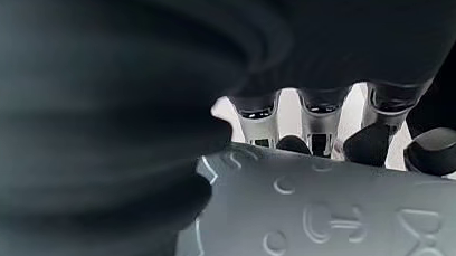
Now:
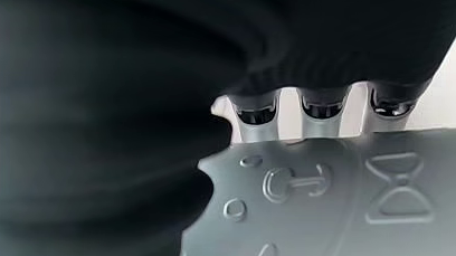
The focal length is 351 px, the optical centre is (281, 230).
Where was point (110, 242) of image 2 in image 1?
on the gripper
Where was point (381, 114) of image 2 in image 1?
on the gripper
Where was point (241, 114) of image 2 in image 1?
on the gripper
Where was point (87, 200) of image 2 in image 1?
on the gripper
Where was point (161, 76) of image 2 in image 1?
on the gripper
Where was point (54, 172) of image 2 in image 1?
on the gripper
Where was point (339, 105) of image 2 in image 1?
on the gripper
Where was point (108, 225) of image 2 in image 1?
on the gripper
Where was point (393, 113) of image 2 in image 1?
on the gripper
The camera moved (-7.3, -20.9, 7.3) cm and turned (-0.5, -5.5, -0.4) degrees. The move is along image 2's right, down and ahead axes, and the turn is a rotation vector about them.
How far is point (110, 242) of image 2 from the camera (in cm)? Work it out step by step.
Same point in image 1: it moves with the camera, so can't triangulate
Depth ≈ 5.3 cm
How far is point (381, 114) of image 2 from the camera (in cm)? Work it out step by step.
Same point in image 1: it moves with the camera, so can't triangulate
Depth ≈ 12.3 cm
